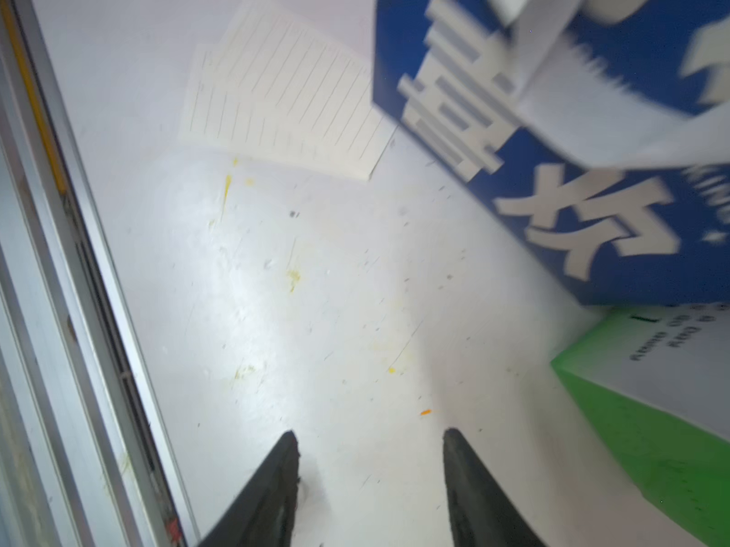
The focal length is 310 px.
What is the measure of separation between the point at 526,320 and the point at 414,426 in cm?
10.8

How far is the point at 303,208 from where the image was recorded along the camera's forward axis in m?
0.222

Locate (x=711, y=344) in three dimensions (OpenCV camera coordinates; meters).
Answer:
(0.156, 0.030, 0.133)

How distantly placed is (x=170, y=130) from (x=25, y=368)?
0.185 metres

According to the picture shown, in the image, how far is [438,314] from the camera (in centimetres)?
22.0

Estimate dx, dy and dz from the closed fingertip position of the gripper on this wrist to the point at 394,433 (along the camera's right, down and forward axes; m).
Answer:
(0.018, 0.056, 0.123)

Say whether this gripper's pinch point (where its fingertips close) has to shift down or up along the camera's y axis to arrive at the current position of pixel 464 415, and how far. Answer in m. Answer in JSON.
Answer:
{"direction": "down", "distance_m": 0.045}

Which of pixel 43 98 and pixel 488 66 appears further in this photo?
pixel 43 98

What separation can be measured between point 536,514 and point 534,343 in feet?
0.373

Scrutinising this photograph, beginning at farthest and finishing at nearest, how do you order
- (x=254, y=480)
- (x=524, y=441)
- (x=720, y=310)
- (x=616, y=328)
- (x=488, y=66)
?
(x=524, y=441)
(x=616, y=328)
(x=720, y=310)
(x=488, y=66)
(x=254, y=480)

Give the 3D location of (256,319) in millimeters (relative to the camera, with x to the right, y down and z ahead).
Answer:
(-77, 31, 220)

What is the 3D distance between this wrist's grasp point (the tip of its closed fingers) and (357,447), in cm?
13.9

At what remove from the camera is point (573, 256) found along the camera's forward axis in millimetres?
175

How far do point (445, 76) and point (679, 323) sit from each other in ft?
0.557

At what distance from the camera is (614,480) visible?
216mm

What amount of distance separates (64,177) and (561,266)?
1.142 feet

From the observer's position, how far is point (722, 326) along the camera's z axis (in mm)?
136

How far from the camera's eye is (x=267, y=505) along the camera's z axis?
70mm

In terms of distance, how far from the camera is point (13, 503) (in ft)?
0.705

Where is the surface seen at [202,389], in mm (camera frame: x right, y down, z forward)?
(-114, 76, 220)

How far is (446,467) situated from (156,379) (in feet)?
0.705

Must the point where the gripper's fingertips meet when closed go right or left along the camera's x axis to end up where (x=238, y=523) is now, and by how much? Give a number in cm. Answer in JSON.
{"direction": "left", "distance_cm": 2.9}

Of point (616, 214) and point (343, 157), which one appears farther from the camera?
point (343, 157)

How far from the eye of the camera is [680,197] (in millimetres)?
109

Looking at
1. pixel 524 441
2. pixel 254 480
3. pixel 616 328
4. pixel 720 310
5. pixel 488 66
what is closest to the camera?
pixel 254 480

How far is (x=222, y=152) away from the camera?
224 mm

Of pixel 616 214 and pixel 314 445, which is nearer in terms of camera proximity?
pixel 616 214
